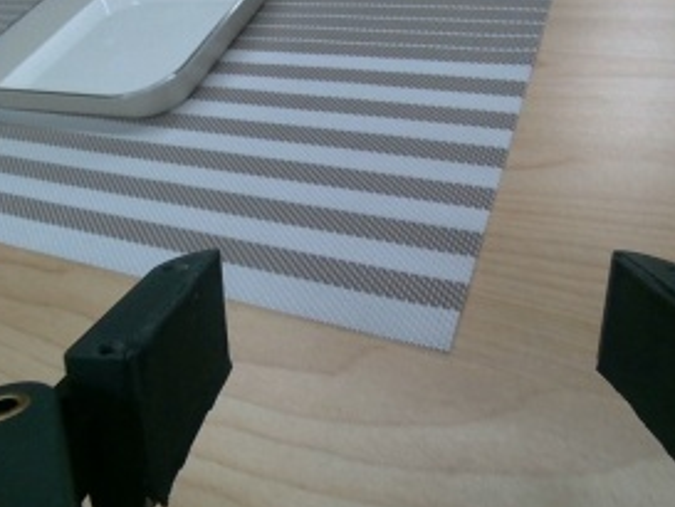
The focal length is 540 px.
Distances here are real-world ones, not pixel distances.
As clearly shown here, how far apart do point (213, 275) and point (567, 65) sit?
21.3cm

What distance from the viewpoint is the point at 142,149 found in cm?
26.6

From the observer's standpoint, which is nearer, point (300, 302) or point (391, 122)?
point (300, 302)

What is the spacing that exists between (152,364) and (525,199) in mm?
161

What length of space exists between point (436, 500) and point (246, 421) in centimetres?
6.2

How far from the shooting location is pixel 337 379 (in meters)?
0.17

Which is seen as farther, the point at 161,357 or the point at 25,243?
the point at 25,243

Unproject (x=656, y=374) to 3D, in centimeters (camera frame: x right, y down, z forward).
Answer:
(4.9, 1.9, 8.0)

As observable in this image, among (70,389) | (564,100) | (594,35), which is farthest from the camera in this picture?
(594,35)

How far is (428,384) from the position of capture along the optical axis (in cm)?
16.2

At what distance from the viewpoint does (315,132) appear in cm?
24.6

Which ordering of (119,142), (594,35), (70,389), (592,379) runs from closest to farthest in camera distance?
(70,389) < (592,379) < (594,35) < (119,142)

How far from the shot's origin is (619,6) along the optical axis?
259 mm

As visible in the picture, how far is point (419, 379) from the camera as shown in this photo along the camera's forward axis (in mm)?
163

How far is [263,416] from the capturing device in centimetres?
16.7

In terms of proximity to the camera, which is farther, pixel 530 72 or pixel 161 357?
pixel 530 72

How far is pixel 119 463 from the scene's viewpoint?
7.0 cm

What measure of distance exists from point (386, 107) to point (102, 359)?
0.20 meters

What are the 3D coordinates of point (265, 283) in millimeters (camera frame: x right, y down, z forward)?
(-26, 11, 198)

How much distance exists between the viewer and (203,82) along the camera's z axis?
0.29 m

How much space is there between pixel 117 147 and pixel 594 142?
0.22 meters

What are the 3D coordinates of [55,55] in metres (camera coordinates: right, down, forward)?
(-0.177, -0.125, 0.347)

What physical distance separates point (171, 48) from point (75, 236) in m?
0.14
